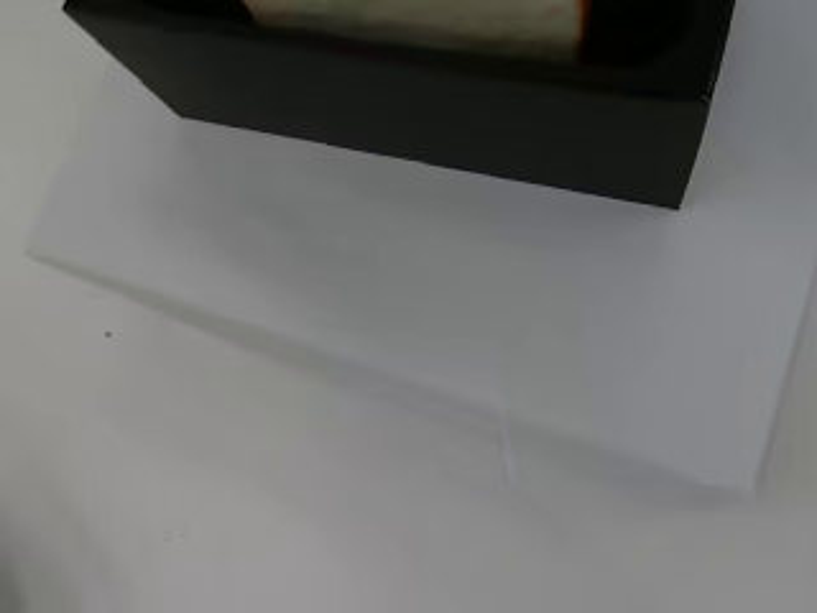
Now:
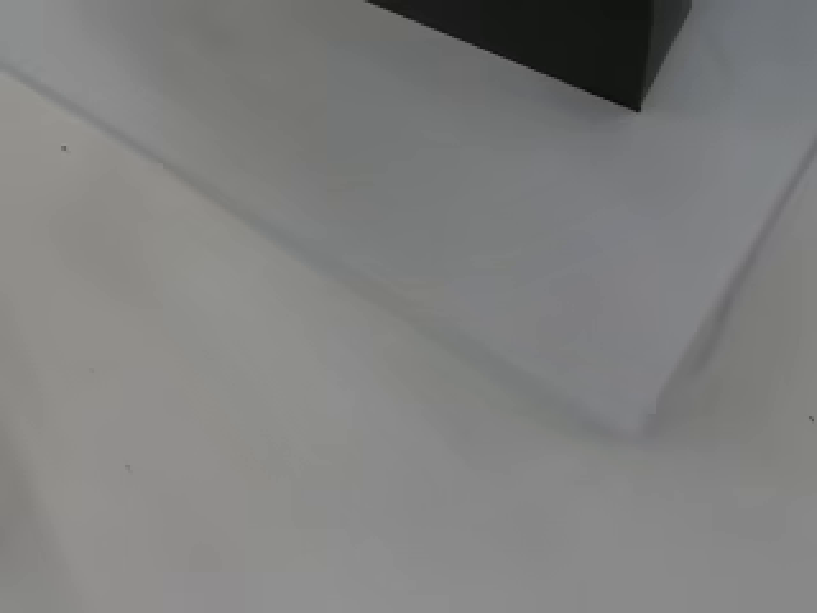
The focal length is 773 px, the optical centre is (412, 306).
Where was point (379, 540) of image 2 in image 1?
out of view
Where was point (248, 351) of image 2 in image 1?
[320, 496]
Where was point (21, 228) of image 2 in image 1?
[71, 418]
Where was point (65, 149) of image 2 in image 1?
[109, 335]
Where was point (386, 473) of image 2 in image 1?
[481, 593]
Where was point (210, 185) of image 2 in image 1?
[256, 343]
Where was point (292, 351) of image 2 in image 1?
[363, 488]
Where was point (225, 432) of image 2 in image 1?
[311, 583]
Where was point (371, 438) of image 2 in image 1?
[458, 559]
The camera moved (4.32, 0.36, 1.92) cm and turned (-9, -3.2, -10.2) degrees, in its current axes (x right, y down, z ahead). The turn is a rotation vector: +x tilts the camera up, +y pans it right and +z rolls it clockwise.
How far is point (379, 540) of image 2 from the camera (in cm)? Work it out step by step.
In image 1: out of view, so can't triangulate
Depth ≈ 33.7 cm
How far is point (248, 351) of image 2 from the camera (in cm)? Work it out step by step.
In image 1: (320, 496)
Lens distortion: small
With the camera's turn undone = (320, 496) rotated by (9, 3.2, 10.2) degrees = (344, 356)
Disparity in x = 344 - 248 = 96 px
Pixels from centre = 344 - 412 = -68 px
Depth = (focal length × move right - pixels from centre × move ahead) / disparity = (773 × 4.32 - (-68) × 1.92) / 96 = (3339.36 - (-130.56)) / 96 = 3469.92 / 96 = 36.1 cm
